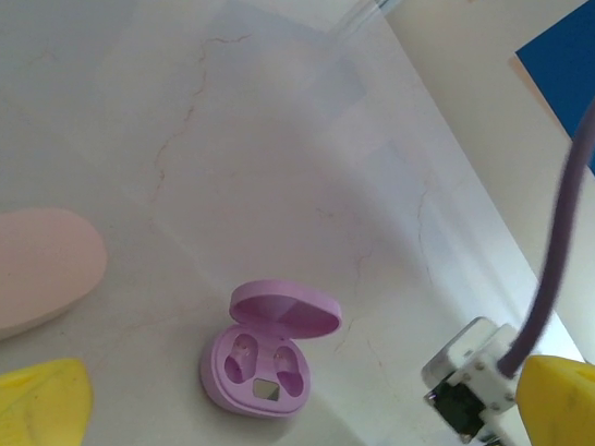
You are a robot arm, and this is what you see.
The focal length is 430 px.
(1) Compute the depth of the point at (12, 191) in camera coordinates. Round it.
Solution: about 0.18 m
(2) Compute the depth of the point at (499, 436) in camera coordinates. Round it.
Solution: about 0.17 m
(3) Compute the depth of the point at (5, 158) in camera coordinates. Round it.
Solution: about 0.19 m
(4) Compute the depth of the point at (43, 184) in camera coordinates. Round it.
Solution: about 0.19 m
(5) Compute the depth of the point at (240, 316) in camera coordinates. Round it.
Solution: about 0.21 m
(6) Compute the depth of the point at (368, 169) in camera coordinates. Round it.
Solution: about 0.42 m
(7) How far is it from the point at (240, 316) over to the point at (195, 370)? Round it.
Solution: about 0.03 m
